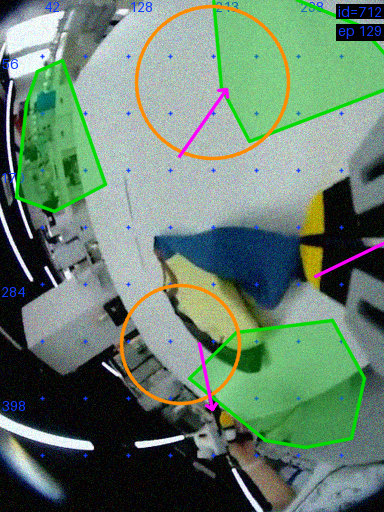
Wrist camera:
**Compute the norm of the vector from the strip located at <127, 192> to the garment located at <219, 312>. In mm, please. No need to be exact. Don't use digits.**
Three hundred twenty-four millimetres.

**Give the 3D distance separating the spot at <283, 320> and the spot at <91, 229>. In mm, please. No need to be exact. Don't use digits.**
Two thousand four hundred forty-eight millimetres.

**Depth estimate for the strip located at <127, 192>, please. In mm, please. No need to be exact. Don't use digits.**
Four hundred four millimetres.

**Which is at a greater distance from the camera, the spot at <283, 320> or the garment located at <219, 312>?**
The garment located at <219, 312>.

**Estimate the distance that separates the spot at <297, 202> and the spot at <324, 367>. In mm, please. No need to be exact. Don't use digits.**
Two hundred eighty-one millimetres.

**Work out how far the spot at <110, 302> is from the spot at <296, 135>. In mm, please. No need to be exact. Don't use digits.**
Three thousand sixty millimetres.

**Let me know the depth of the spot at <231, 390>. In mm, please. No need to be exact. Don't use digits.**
Six hundred twenty-six millimetres.

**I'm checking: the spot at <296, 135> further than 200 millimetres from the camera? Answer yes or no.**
No.

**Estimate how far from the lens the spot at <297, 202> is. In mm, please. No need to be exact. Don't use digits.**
One hundred fifty-five millimetres.

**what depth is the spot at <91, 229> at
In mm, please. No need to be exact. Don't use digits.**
Two thousand one hundred eighty-three millimetres.

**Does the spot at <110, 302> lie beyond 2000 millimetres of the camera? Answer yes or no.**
Yes.

